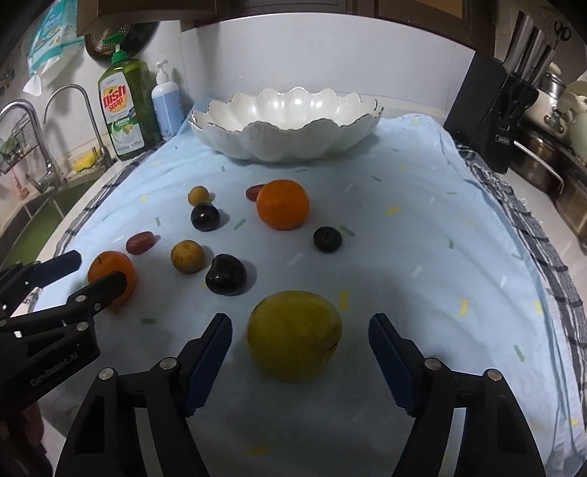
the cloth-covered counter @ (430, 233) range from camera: 0.188m.
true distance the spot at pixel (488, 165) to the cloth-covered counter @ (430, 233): 0.299m.
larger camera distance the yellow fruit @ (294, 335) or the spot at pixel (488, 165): The spot at pixel (488, 165).
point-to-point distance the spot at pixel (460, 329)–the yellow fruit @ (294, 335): 0.119m.
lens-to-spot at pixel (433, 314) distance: 0.134m.
